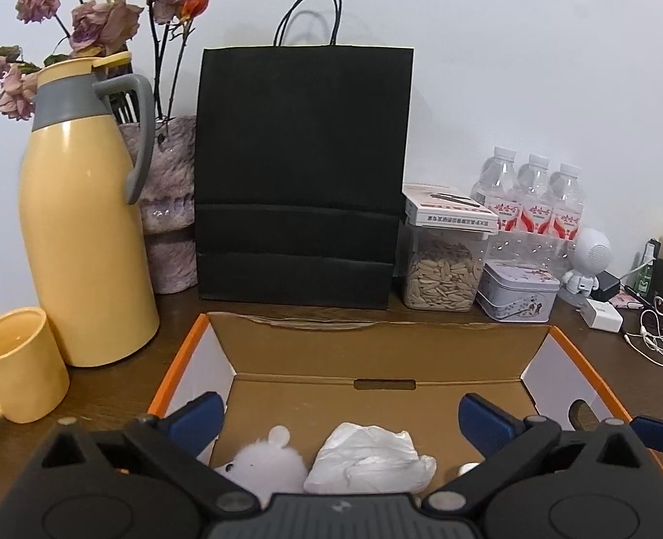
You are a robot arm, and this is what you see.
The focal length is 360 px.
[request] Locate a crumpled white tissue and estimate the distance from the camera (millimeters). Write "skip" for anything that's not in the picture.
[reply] (370, 460), 190mm
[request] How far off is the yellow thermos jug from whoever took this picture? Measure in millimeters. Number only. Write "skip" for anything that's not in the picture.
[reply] 278
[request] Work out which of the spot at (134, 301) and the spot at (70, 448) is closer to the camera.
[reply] spot at (70, 448)
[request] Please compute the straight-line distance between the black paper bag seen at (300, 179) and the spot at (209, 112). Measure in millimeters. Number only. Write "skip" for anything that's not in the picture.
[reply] 142
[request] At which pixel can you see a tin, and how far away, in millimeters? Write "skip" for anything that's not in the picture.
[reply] (518, 290), 434mm
